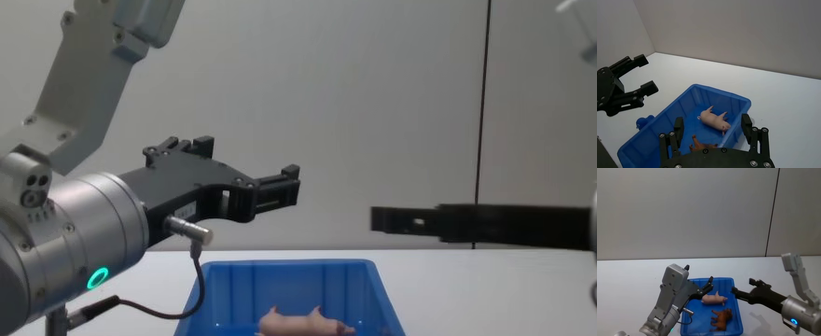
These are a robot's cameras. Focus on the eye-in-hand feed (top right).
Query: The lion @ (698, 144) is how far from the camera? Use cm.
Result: 28.4 centimeters
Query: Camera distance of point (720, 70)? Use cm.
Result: 56.9 centimeters
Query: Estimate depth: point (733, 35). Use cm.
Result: 50.8 centimeters
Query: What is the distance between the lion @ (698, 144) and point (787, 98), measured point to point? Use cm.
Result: 26.8 centimeters
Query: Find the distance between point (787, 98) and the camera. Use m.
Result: 0.378 meters
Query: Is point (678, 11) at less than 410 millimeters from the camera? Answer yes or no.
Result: no
